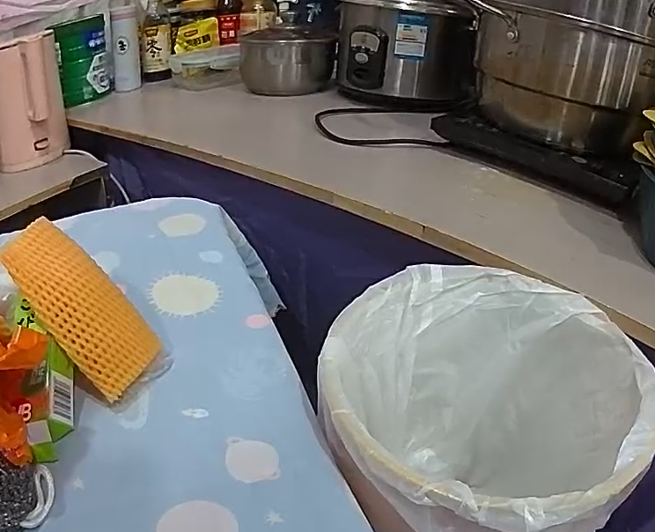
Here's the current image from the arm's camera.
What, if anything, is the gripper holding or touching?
No gripper is visible in the photo, and nothing is seen being held.

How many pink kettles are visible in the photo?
There is one pink kettle visible.

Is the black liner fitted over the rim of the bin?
The liner is white, not black.

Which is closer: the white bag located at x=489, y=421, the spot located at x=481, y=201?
white bag

